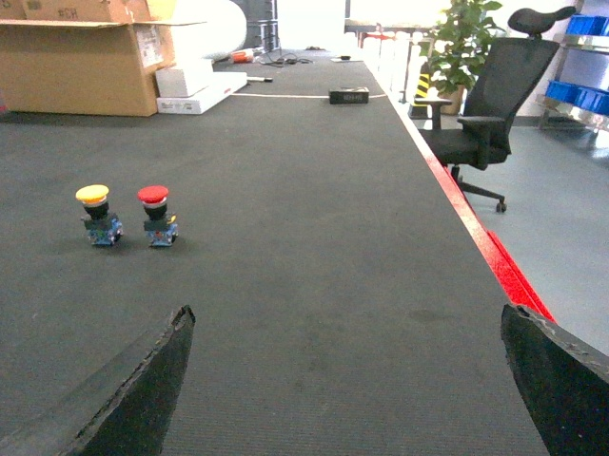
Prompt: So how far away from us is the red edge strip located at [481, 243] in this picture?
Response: Somewhere near 55.5 cm.

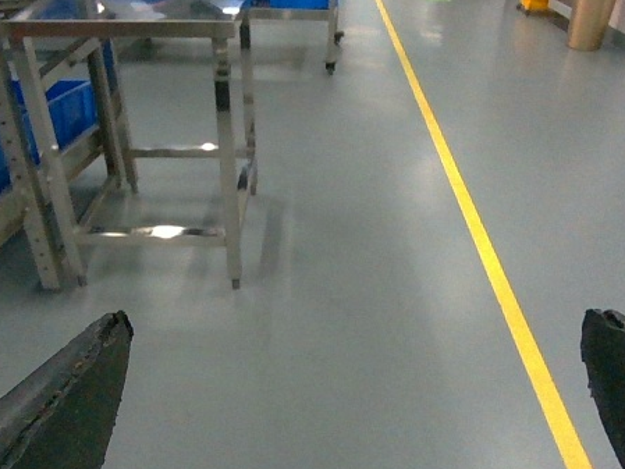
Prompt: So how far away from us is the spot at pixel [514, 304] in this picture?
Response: Somewhere near 165.6 cm.

